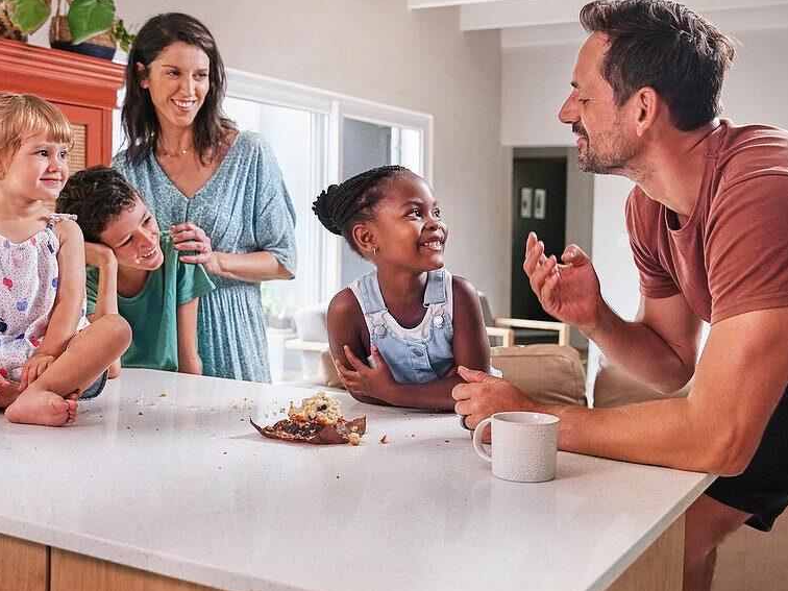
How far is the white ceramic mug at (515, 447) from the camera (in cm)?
120.1
